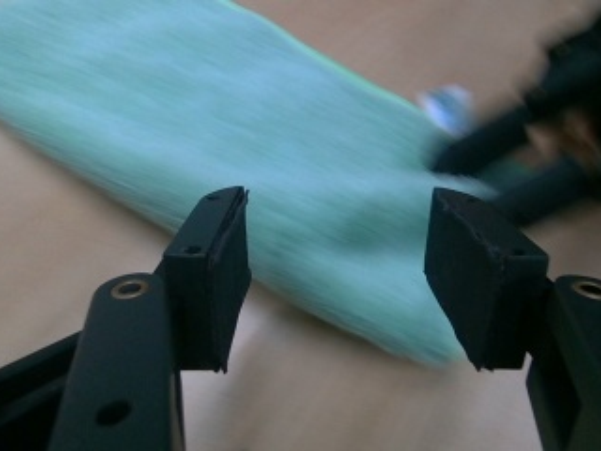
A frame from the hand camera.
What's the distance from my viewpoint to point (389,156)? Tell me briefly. Around 17.9 centimeters.
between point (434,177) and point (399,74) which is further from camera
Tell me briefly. Point (399,74) sits farther back.
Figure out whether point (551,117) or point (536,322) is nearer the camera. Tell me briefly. Should be point (536,322).
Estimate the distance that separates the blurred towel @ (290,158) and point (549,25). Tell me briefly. Close to 21.7 centimeters.
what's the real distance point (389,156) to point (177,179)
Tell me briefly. Roughly 9.0 centimeters.
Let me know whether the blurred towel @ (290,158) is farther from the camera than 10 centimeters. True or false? True
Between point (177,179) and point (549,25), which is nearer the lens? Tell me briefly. The nearer one is point (177,179).
